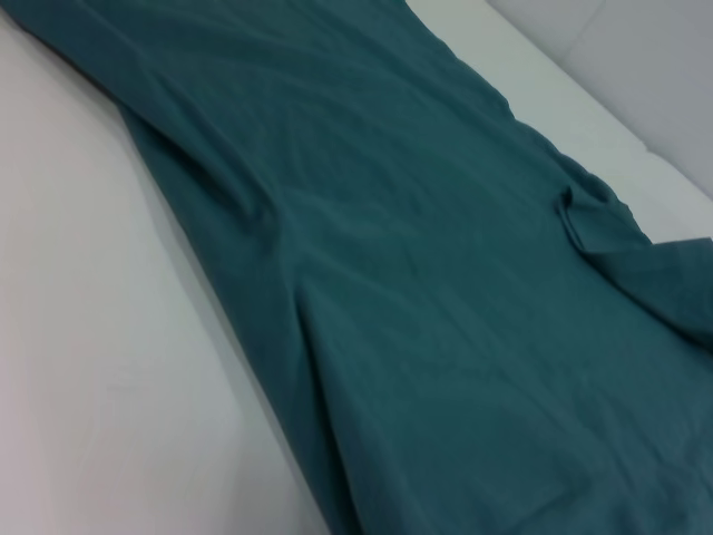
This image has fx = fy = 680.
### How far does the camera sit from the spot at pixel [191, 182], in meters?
about 0.330 meters

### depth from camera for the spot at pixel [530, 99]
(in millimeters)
about 790 millimeters

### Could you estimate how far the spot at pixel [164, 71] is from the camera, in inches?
about 15.8 inches

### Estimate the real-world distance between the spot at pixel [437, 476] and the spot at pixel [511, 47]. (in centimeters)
about 80.6 centimeters

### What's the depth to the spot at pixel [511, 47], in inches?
about 37.3 inches

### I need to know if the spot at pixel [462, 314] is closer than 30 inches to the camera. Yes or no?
yes

